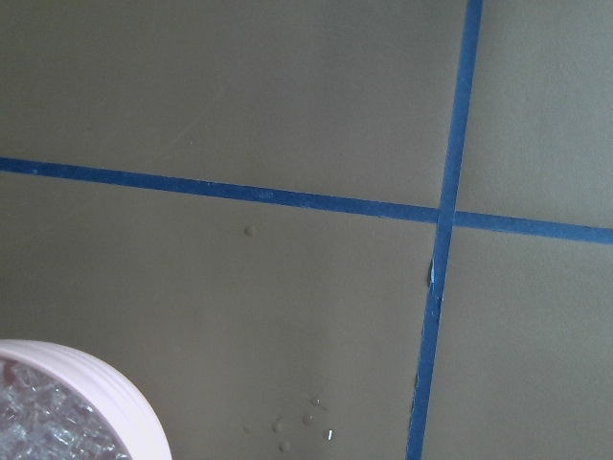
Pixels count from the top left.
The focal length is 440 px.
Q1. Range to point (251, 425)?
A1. Roughly 30.6cm from the viewpoint.

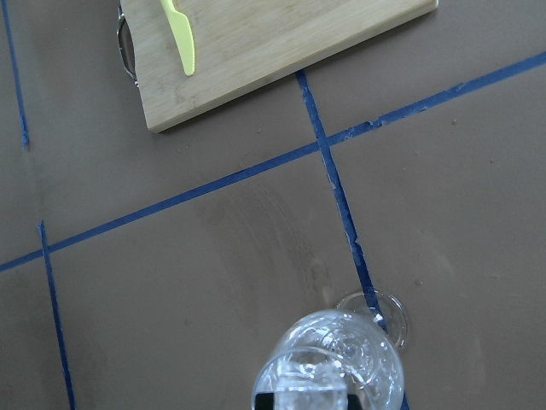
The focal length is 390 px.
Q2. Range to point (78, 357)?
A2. Roughly 49.5cm from the viewpoint.

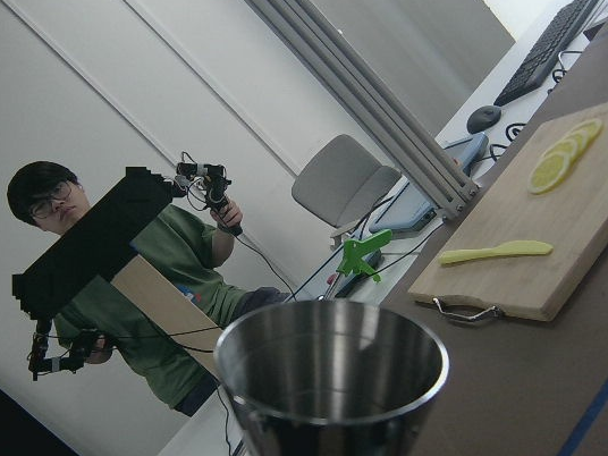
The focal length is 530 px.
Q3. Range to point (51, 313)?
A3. Roughly 117.8cm from the viewpoint.

